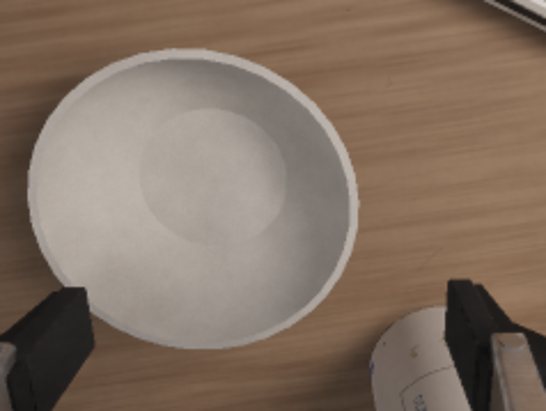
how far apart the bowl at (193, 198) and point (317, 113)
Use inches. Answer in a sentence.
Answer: A straight line from the bowl at (193, 198) to point (317, 113) would be 3.0 inches long.
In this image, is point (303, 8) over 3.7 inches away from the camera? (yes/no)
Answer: yes
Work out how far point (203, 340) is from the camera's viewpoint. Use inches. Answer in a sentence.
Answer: The depth of point (203, 340) is 8.1 inches.
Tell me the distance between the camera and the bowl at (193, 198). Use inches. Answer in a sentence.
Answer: Seen from the camera, the bowl at (193, 198) lies at a depth of 8.6 inches.
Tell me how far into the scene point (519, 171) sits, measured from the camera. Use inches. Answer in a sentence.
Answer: Point (519, 171) is at a depth of 8.1 inches.
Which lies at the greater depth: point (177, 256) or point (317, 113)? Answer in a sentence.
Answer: Of point (177, 256) and point (317, 113), the one farther from the camera is point (177, 256).
